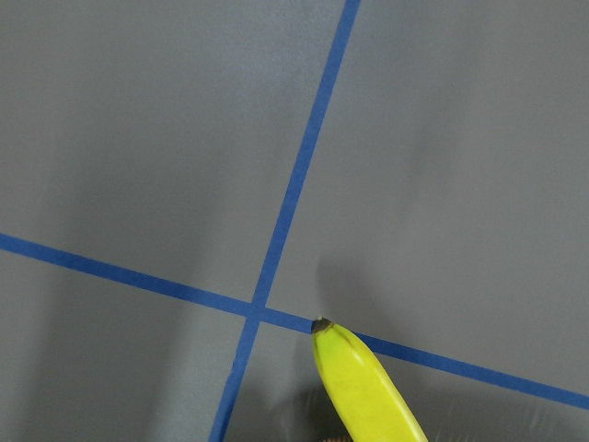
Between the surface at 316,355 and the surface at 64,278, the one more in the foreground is the surface at 316,355.
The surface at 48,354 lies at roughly 28 centimeters from the camera.
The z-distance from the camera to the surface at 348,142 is 30 centimeters.
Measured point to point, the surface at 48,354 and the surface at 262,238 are 16 centimeters apart.
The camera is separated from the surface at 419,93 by 30 centimeters.
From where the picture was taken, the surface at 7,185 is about 28 centimeters away.
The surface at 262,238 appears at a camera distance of 30 centimeters.
